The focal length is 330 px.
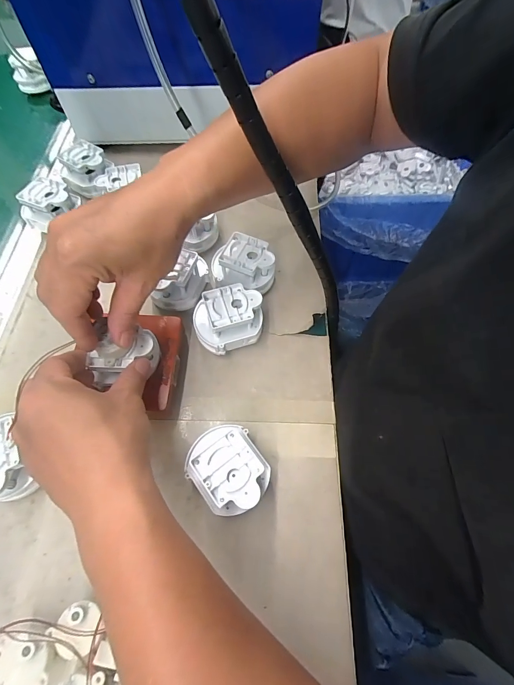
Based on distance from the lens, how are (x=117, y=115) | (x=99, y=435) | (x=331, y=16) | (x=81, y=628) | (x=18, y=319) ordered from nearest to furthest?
(x=99, y=435) → (x=81, y=628) → (x=18, y=319) → (x=117, y=115) → (x=331, y=16)

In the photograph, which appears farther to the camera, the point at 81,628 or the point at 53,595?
the point at 53,595

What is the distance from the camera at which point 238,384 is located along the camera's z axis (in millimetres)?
342

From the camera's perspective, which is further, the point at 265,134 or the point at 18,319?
the point at 18,319

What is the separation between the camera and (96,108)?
0.431 metres

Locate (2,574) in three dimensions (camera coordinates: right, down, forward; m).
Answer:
(-0.203, 0.185, 0.266)

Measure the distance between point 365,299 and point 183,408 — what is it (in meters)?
0.758

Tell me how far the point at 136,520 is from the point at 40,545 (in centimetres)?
17.1

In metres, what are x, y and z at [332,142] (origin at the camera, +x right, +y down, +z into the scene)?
(0.067, -0.178, 0.296)

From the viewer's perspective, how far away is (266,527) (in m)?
0.283

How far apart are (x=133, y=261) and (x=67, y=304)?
0.051m

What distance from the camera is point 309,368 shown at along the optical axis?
35.1 centimetres

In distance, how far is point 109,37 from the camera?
0.471 meters

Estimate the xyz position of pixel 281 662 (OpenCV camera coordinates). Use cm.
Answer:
(1.3, 17.1, 17.8)

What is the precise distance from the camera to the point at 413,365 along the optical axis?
258 millimetres

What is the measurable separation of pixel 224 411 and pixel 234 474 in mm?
79

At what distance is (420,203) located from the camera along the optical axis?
70.7 centimetres

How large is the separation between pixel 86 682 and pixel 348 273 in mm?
903

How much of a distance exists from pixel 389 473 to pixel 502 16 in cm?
32.1

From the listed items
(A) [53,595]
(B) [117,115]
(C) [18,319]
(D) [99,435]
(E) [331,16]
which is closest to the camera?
(D) [99,435]

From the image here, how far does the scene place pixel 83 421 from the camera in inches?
7.80

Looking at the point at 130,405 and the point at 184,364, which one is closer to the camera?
the point at 130,405

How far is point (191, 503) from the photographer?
293 millimetres
